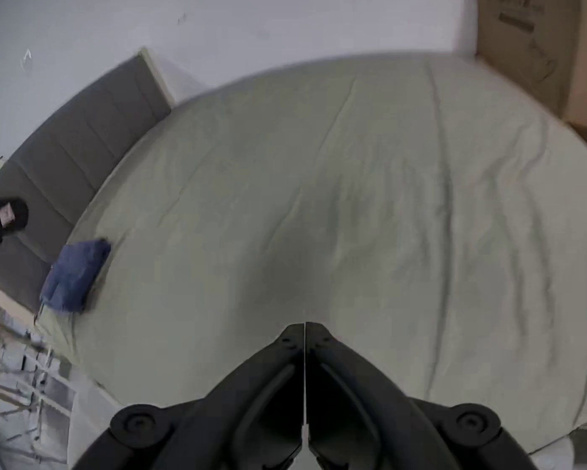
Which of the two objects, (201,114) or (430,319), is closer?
(430,319)

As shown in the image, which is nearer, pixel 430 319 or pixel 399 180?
pixel 430 319

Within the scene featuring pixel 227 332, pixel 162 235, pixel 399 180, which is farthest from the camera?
pixel 162 235

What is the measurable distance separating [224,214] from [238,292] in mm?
146

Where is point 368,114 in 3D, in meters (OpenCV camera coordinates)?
(0.157, -0.254, 0.448)

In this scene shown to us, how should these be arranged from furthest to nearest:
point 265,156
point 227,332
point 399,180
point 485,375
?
point 265,156 → point 399,180 → point 227,332 → point 485,375

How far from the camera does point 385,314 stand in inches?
8.82

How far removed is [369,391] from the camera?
59mm

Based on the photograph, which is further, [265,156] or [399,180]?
[265,156]

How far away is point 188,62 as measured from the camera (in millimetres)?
884

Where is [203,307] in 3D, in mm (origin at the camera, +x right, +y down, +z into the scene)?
(-117, 94, 289)

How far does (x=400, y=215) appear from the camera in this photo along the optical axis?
0.285 meters

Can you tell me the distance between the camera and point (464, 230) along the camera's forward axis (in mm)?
245

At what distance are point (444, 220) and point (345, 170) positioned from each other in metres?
0.169

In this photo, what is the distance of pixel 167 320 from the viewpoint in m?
0.292

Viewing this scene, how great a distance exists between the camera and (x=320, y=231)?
1.006 ft

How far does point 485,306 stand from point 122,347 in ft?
1.591

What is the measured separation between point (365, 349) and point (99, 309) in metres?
0.456

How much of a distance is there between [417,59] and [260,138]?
2.217ft

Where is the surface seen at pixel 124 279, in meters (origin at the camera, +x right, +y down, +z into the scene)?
(-0.309, 0.082, 0.365)

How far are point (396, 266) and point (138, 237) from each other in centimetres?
46.2

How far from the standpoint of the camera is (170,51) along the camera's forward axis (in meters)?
0.830

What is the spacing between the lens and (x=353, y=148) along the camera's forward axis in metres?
0.389
